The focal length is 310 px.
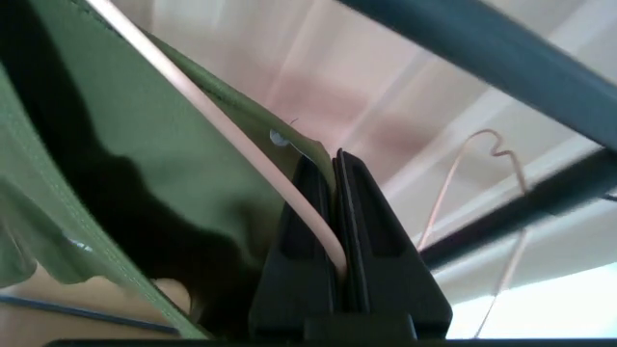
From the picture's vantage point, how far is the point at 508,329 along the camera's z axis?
97.8 centimetres

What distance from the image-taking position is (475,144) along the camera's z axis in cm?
47.2

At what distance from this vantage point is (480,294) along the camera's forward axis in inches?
38.82

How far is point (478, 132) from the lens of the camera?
17.98 inches

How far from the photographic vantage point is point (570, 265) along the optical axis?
2.494 ft

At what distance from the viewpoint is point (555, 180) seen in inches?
7.91

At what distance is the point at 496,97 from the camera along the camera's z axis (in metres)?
0.42

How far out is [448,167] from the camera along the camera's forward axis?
20.70 inches

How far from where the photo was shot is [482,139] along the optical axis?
18.27 inches
